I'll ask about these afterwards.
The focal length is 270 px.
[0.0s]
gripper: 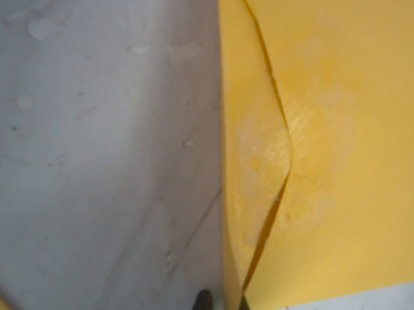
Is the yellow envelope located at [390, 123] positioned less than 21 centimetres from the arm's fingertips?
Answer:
Yes
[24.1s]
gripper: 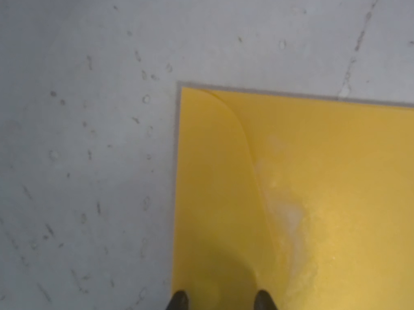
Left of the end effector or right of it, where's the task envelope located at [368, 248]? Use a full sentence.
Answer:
To grasp the task envelope located at [368, 248], the jaws have to slide right.
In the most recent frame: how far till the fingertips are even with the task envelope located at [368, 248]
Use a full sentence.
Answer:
For the fingertips to be even with the task envelope located at [368, 248], the arm must advance 1.2 centimetres.
